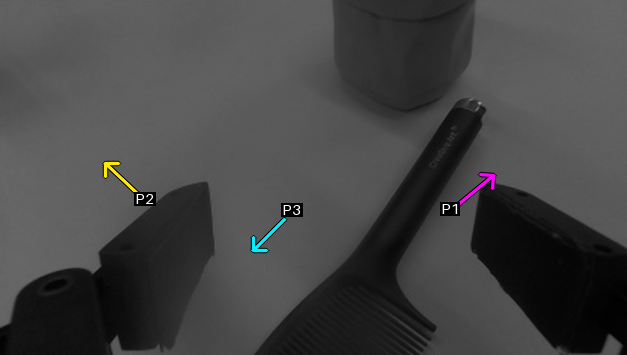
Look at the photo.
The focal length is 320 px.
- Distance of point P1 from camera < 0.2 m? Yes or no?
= yes
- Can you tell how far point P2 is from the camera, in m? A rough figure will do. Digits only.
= 0.20
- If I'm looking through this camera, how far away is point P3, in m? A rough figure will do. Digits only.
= 0.16
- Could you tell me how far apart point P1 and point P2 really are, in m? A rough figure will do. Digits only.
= 0.23
